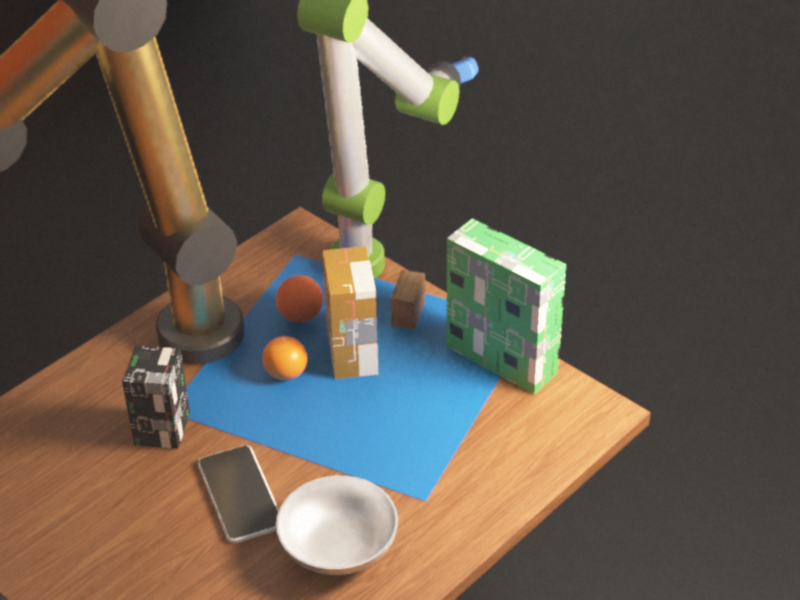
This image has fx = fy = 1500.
Guess how far the point at (351, 273) is from the lens. Measure in centimeters. 212 cm
From the phone at (239, 493), how far is the block at (407, 300)? Measure in centimeters. 41 cm
I'm wondering how far the box at (504, 305) is from the point at (386, 526). Measure in centimeters. 36 cm
In this picture, how far from the camera is the block at (407, 300)? Measure in centimeters. 224 cm
Any idea how far the ball at (299, 298) is from the point at (700, 562)? Measure in centimeters. 97 cm
Distance of the point at (39, 38) relative to the point at (351, 273)? Measure in centimeters. 54 cm
From this vantage point, how far off is the phone at (239, 493)? Measure in centimeters. 202 cm
